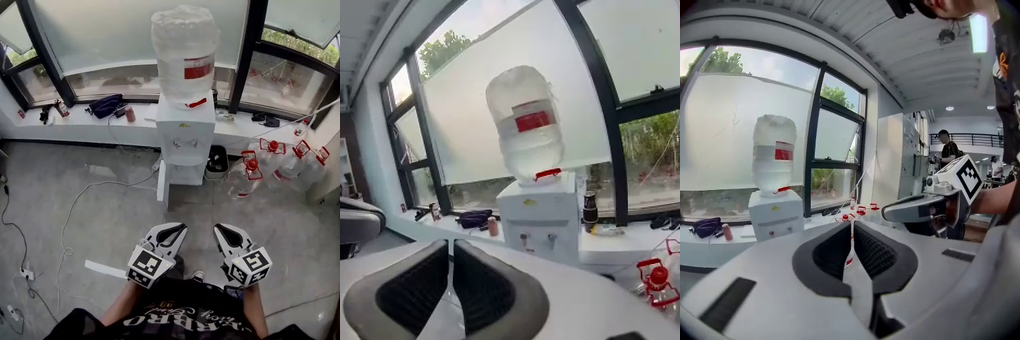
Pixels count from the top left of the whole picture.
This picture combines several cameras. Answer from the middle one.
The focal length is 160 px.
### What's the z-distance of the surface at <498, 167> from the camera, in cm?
147.1

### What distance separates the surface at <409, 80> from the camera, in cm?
158.3

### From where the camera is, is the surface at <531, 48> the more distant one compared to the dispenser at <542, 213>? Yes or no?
yes

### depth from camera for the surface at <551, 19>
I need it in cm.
95.9

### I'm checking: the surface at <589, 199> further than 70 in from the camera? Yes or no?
no

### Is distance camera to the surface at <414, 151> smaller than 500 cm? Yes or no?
yes

